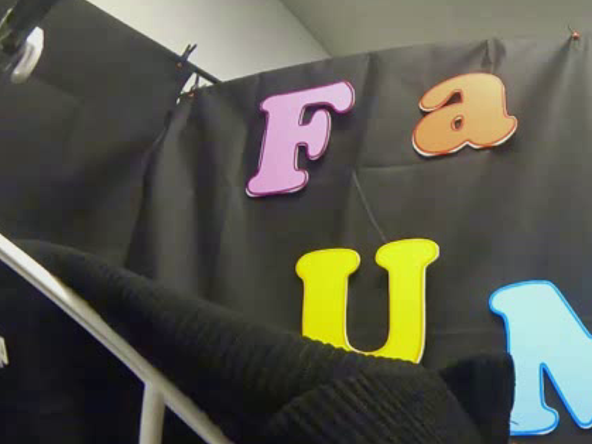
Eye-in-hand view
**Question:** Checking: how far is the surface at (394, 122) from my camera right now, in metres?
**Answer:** Maybe 0.998 m.

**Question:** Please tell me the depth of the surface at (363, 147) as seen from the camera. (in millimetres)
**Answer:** It's roughly 1003 mm from the lens.

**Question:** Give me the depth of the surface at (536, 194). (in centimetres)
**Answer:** About 72.8 cm from the camera.

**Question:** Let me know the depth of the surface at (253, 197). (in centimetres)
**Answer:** 109.4 cm.

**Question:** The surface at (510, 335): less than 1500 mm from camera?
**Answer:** yes

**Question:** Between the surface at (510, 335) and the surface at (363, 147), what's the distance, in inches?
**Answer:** I'd say 22.5 in.

